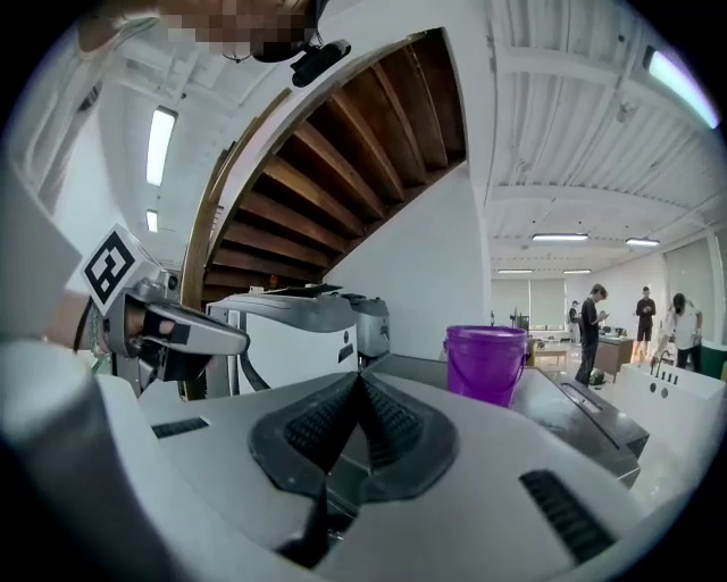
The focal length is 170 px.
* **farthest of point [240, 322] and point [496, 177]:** point [496, 177]
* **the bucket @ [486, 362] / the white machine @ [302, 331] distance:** 49cm
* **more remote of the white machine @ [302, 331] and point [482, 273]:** point [482, 273]
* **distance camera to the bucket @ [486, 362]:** 24cm
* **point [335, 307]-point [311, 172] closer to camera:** point [335, 307]
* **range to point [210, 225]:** 106cm
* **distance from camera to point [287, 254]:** 148cm
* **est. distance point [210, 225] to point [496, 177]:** 304cm
